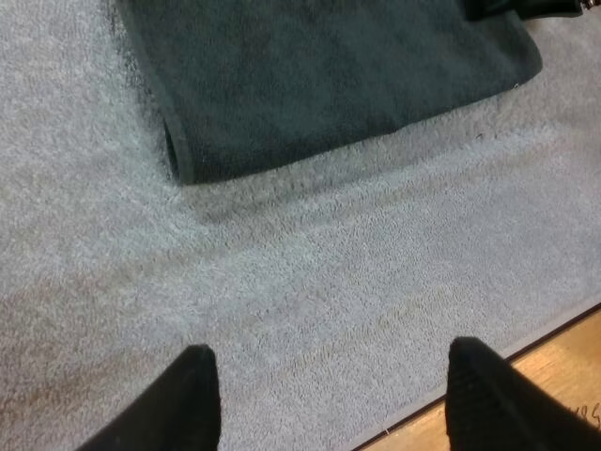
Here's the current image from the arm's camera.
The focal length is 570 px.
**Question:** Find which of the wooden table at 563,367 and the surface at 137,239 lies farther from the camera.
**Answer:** the wooden table at 563,367

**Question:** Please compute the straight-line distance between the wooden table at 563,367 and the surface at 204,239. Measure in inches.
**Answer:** 11.3 inches

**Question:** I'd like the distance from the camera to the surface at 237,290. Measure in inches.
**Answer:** 13.2 inches

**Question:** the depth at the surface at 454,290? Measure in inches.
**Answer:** 15.8 inches

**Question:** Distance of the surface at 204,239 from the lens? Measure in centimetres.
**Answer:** 33.1 centimetres

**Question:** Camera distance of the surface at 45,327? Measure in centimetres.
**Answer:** 29.1 centimetres

